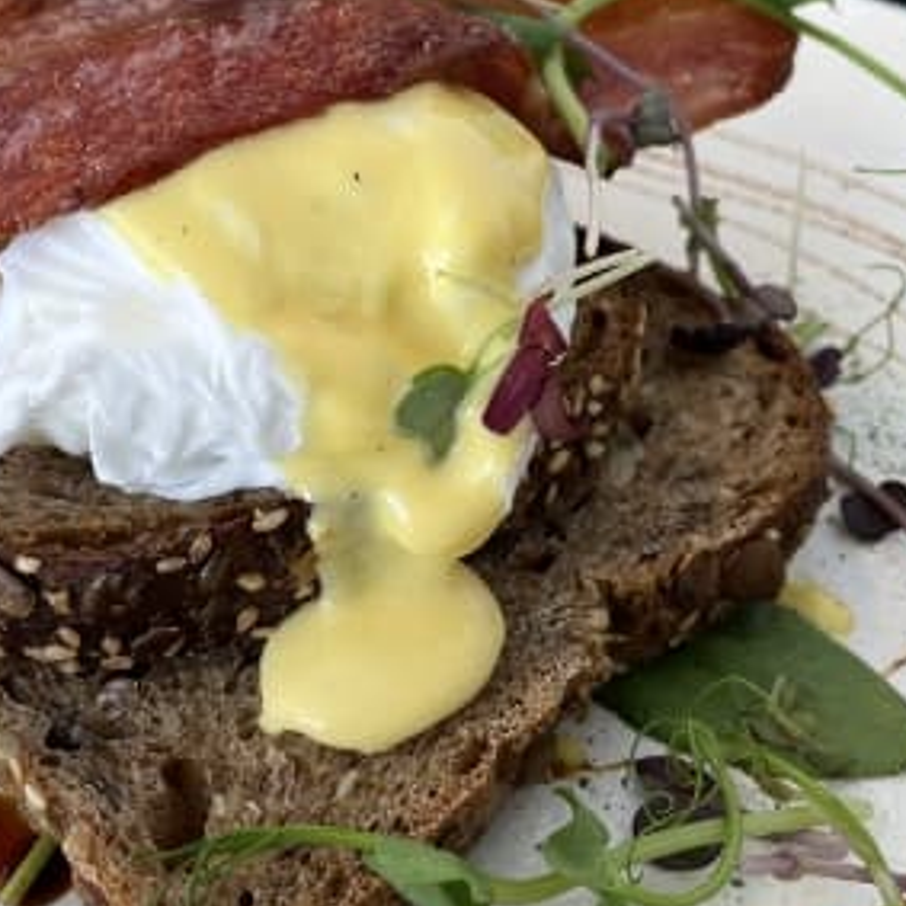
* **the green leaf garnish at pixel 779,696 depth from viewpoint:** 354 mm.
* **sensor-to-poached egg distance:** 343 mm.
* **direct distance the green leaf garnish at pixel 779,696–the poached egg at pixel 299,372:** 76 mm.
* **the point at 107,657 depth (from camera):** 358 mm.
